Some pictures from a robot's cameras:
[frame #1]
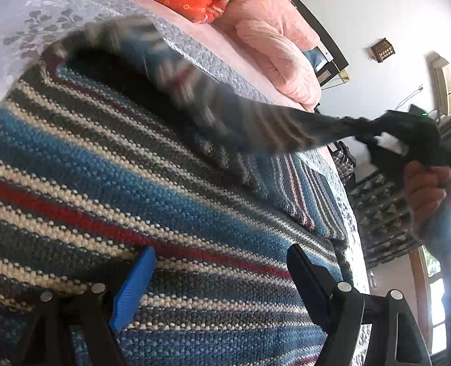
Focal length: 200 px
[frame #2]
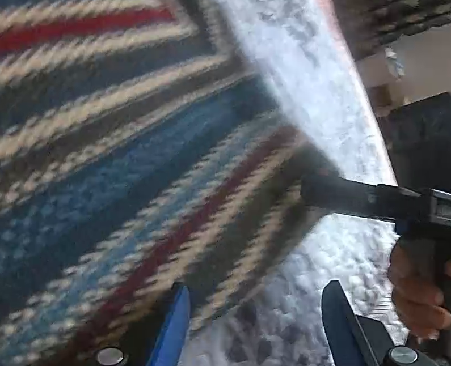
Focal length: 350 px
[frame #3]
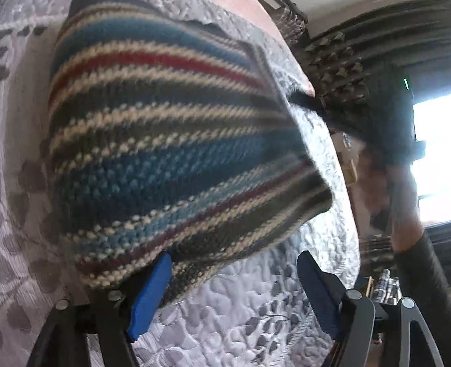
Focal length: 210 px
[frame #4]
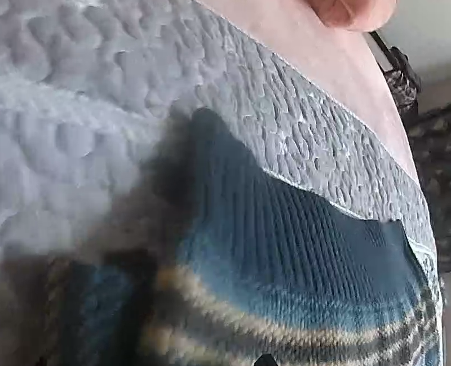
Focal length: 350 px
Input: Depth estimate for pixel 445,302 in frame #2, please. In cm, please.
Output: about 20.7 centimetres
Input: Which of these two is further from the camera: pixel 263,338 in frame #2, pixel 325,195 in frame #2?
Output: pixel 263,338 in frame #2
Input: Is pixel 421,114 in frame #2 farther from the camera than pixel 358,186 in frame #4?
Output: no
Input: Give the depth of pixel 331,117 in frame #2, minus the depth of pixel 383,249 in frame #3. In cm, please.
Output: -122.5 centimetres
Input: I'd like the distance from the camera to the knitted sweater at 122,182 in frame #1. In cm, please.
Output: about 11.4 centimetres
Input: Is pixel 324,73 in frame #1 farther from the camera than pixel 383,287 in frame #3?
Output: yes
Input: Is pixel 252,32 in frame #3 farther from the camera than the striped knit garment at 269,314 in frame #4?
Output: yes
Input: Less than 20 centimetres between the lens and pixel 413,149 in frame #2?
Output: no
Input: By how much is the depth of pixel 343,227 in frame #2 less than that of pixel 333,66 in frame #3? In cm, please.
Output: 136.8 centimetres
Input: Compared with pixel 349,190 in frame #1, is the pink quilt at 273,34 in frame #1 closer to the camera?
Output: yes
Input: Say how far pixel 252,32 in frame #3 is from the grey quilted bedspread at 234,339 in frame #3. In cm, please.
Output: about 55.7 centimetres
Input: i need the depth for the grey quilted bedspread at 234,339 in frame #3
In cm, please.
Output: about 15.4 centimetres
